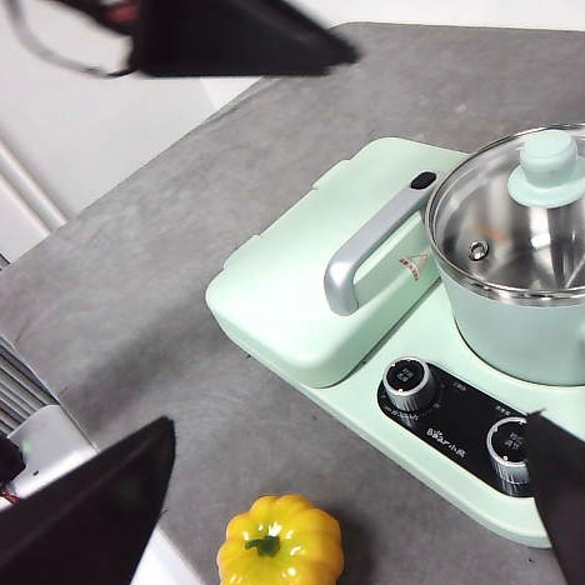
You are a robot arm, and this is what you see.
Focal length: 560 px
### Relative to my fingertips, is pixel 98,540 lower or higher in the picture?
lower

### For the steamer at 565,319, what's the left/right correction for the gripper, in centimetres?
right: 12.0 centimetres

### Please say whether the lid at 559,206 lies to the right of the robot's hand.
yep

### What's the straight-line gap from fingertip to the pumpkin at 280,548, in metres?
0.272 metres

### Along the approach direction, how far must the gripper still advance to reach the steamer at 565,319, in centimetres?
18.4 centimetres

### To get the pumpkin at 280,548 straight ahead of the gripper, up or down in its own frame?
down

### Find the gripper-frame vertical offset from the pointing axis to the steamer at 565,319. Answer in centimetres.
down: 5.3 centimetres

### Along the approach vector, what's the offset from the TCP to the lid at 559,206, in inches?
9.0 inches

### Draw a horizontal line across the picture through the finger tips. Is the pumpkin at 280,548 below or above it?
below

